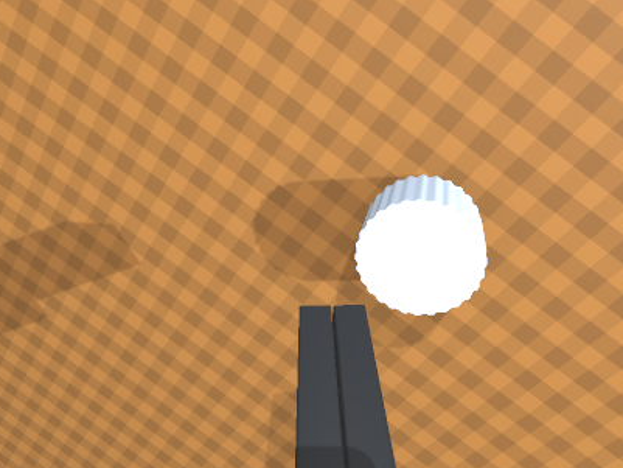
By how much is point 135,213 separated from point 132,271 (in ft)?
0.09

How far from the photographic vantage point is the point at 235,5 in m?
0.17

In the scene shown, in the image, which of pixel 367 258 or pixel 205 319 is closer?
pixel 367 258

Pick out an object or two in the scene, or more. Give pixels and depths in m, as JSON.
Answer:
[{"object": "cap", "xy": [421, 246], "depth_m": 0.163}]

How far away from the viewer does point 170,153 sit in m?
0.20

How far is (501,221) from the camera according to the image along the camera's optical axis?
0.18 metres

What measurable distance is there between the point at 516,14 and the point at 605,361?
0.12 metres

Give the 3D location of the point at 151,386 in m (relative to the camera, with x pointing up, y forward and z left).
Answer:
(-0.074, 0.250, 0.078)

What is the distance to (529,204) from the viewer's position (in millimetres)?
176

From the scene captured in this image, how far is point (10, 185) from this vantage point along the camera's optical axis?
0.730 ft

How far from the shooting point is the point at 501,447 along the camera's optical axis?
217 millimetres

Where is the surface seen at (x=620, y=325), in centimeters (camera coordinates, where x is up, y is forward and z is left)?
(-3.2, 18.5, -10.7)

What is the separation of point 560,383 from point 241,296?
0.13 metres

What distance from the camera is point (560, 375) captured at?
0.20m

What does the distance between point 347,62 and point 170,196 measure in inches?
3.43

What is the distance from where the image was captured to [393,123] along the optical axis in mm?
176
